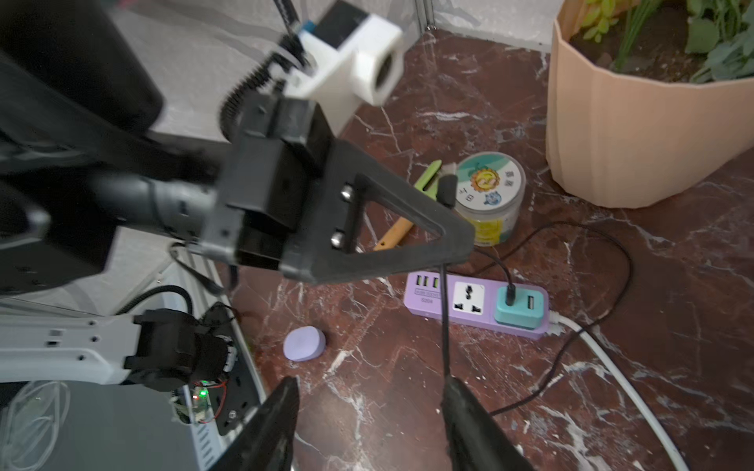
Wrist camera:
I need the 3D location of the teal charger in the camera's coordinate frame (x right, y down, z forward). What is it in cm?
(14.5, 6.2, 25.5)
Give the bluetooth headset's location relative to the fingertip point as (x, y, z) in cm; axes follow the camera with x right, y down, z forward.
(-9.0, 9.1, 28.1)
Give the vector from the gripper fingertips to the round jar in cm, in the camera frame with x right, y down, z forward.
(13.9, -10.0, 21.0)
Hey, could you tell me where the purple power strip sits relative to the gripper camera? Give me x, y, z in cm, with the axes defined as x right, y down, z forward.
(12.6, 7.3, 31.5)
